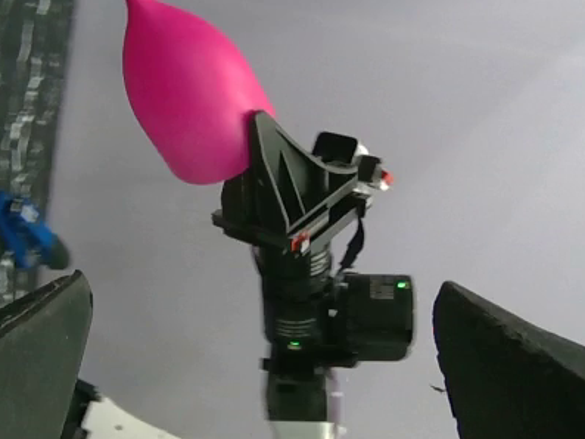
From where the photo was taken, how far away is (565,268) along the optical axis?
0.870 meters

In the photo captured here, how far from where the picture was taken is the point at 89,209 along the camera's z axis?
85.6 centimetres

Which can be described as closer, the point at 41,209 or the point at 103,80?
the point at 41,209

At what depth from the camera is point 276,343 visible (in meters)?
0.467

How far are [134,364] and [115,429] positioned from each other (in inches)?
11.73

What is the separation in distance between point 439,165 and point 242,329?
38.3 centimetres

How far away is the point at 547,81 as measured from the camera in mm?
860

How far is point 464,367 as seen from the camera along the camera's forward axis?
4.83 inches

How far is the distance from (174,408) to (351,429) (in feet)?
0.888

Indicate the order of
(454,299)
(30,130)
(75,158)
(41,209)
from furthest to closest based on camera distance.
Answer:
(75,158)
(41,209)
(30,130)
(454,299)

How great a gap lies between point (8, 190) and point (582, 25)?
0.835m

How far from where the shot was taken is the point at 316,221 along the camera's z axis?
417 millimetres

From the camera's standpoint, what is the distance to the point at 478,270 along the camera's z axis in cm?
86.9

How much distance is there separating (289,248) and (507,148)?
579 mm

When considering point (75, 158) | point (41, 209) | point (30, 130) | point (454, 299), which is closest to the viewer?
point (454, 299)

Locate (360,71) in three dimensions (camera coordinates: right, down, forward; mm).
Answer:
(100, -221, 858)

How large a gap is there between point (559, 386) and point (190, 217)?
0.805 meters

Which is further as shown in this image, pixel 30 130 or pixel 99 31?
pixel 99 31

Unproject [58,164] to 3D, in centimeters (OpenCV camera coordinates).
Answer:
(-33.8, -8.0, 81.4)

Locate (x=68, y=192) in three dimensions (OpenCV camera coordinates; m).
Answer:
(-0.332, -0.040, 0.838)

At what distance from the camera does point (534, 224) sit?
0.866 metres

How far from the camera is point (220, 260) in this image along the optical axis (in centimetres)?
87.2

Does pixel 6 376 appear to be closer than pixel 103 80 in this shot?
Yes
